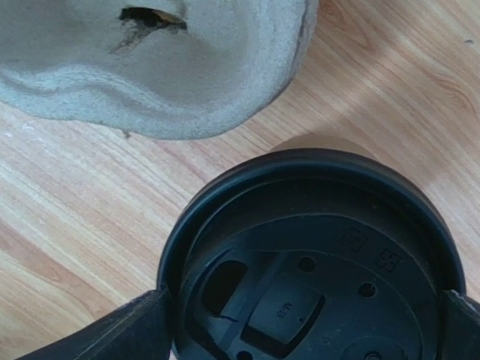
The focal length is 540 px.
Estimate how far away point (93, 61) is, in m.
0.150
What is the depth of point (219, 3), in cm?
17.4
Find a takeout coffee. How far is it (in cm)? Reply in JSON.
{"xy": [314, 292], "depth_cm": 13.7}
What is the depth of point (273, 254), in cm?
13.4
